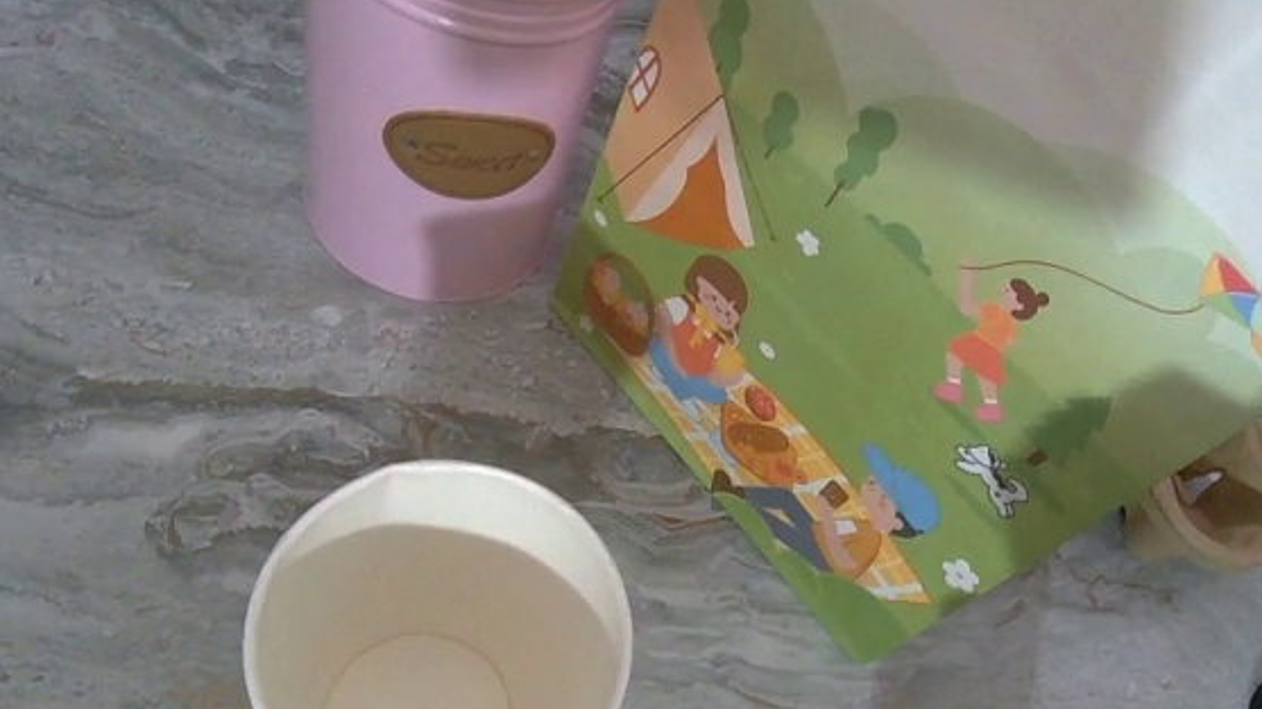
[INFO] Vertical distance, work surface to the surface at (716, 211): 4.6 inches
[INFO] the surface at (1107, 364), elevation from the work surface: 7.2 inches
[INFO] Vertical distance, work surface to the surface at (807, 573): 0.6 inches
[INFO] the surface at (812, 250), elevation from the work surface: 5.3 inches
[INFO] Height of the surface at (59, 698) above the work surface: 0.0 inches
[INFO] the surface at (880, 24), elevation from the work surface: 8.0 inches
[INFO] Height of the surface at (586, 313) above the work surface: 0.7 inches
